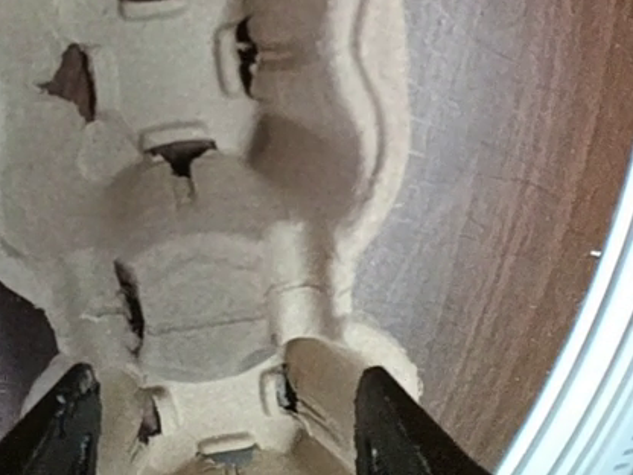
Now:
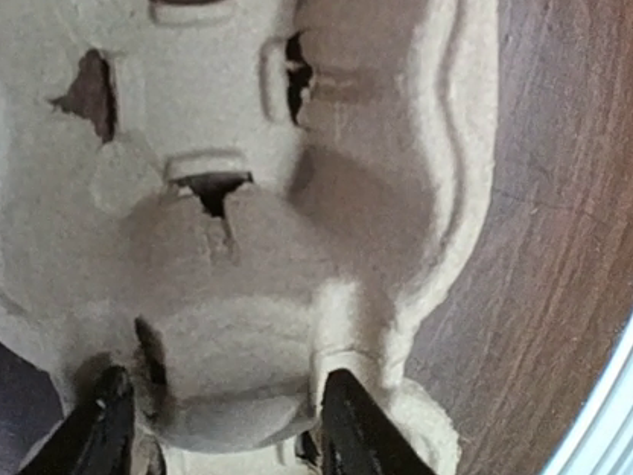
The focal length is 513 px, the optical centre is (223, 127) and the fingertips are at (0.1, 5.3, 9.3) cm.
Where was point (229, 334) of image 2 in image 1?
[190, 265]
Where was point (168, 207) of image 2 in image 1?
[143, 173]
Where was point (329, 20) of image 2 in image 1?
[268, 4]
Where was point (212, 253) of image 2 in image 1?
[177, 203]
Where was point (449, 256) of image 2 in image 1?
[378, 192]
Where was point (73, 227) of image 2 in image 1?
[63, 192]
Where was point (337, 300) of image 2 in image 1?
[287, 239]
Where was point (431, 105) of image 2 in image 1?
[347, 63]
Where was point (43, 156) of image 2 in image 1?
[34, 128]
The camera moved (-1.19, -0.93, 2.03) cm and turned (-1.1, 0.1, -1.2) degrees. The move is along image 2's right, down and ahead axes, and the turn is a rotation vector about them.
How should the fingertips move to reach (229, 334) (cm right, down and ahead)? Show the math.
Same point in image 1: (190, 265)
Lens distortion: small
Without the rotation = (190, 265) rotated by (1.1, -0.1, 1.2) degrees = (186, 254)
Disparity in y = 254 - 334 = -80 px
Pixels from centre = 254 - 127 = 127 px
Depth = (focal length × move down - pixels from centre × move ahead) / disparity = (513 × (-0.93) - 127 × 2.03) / (-80) = (-477.09 - 257.81) / (-80) = -734.9 / (-80) = 9.2 cm
Right of the camera ≈ 0.1 cm
Down from the camera ≈ 3.9 cm
From the fingertips = (right, down, depth) - fingertips = (0.1, 3.9, 9.2) - (0.1, 5.3, 9.3) = (0.0, -1.4, -0.1) cm
Between the fingers? maybe
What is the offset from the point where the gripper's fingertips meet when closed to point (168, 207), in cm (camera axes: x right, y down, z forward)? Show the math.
Same point in image 1: (143, 173)
Lens distortion: small
Without the rotation = (143, 173) rotated by (1.1, -0.1, 1.2) degrees = (141, 161)
Disparity in y = 161 - 207 = -46 px
Pixels from centre = 161 - 127 = 34 px
Depth = (focal length × move down - pixels from centre × move ahead) / disparity = (513 × (-0.93) - 34 × 2.03) / (-46) = (-477.09 - 69.02) / (-46) = -546.11 / (-46) = 11.9 cm
Right of the camera = (x - centre x) × depth / focal length = (168 - 223) × 11.9 / 513 = -1.3 cm
Down from the camera = (y - centre y) × depth / focal length = (207 - 127) × 11.9 / 513 = 1.9 cm
From the fingertips = (right, down, depth) - fingertips = (-1.3, 1.9, 11.9) - (0.1, 5.3, 9.3) = (-1.4, -3.4, 2.6) cm
Between the fingers? no
